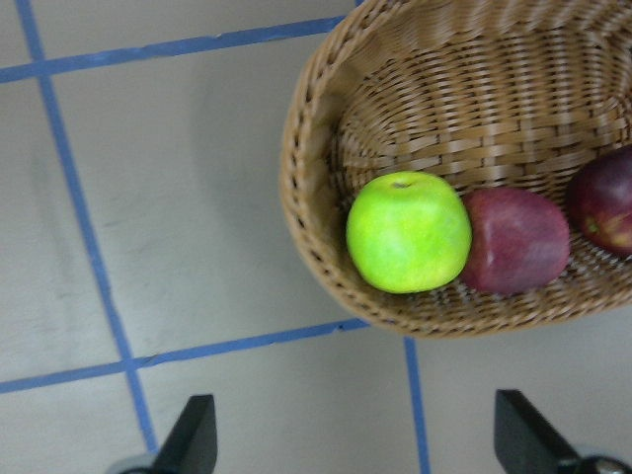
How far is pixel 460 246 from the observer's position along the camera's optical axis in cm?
29.8

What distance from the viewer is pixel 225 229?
14.30 inches

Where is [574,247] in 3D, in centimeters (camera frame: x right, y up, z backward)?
(21.0, -0.8, -37.6)

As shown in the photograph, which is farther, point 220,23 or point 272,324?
point 272,324

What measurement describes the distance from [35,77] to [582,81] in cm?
40.6

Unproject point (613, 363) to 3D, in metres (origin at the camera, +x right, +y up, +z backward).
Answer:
(0.275, -0.118, -0.424)

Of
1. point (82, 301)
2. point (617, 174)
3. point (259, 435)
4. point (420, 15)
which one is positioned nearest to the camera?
point (420, 15)

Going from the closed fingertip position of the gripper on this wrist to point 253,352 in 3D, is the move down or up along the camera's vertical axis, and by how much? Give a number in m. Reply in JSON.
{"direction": "down", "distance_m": 0.040}

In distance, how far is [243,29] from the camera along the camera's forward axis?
0.332 meters

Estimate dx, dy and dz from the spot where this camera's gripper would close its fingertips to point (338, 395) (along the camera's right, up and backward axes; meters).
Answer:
(0.006, -0.082, -0.245)

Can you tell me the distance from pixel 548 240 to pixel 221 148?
0.239m

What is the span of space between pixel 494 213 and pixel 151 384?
0.304 metres

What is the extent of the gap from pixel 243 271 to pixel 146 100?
14.8cm

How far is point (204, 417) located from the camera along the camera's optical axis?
5.21 inches

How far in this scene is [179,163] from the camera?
349mm

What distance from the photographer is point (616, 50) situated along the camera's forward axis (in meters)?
0.354

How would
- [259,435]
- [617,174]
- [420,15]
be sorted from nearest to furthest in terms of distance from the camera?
[420,15]
[617,174]
[259,435]

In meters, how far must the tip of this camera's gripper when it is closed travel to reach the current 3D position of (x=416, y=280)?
0.153

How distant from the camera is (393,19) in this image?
0.279 meters

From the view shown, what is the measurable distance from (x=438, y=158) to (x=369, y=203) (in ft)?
0.279

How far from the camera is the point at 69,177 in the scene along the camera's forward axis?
1.129 ft

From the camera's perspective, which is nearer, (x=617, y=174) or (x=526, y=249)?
(x=526, y=249)

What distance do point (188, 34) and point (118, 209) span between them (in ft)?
0.461

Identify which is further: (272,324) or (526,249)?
(272,324)

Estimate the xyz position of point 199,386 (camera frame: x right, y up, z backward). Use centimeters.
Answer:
(-10.1, -12.8, -39.2)

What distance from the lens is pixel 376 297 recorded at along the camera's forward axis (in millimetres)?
322

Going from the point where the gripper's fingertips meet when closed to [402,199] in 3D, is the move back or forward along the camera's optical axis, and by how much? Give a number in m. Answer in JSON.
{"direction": "forward", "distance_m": 0.135}
